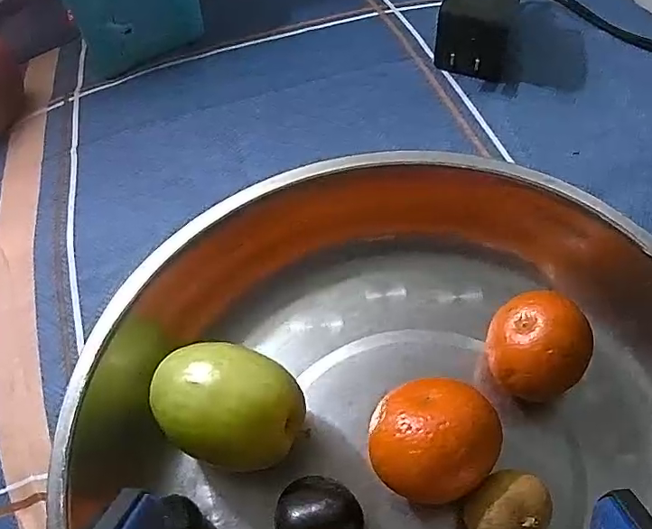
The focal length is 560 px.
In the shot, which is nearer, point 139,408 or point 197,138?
point 139,408

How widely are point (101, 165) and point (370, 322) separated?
16.2 centimetres

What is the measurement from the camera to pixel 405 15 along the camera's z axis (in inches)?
12.65

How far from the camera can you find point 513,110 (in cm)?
26.5

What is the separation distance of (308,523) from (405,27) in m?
0.28

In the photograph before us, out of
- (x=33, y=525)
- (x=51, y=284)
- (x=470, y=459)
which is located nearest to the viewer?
(x=470, y=459)

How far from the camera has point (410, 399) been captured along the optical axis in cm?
15.5

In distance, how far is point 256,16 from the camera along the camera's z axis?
332 mm

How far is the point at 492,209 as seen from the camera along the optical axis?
0.20 m

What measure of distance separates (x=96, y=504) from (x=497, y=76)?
27.0 cm

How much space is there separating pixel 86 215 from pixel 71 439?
122 millimetres

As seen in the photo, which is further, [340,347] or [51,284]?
[51,284]

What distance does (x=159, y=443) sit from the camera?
178mm

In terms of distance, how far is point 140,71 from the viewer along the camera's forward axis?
309 mm

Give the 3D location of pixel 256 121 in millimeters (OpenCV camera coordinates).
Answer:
(-35, -72, 271)

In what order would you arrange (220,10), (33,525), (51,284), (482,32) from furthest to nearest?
(220,10) → (482,32) → (51,284) → (33,525)

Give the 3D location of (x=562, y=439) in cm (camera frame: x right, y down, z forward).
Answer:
(8.2, 5.9, 17.2)

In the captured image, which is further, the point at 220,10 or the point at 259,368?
the point at 220,10

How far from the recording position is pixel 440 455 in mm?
143

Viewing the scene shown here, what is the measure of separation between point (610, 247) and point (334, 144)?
0.435 feet

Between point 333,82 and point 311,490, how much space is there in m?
0.21

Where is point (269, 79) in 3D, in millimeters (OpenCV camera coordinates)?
(-32, -101, 290)

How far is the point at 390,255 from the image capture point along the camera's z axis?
0.699ft
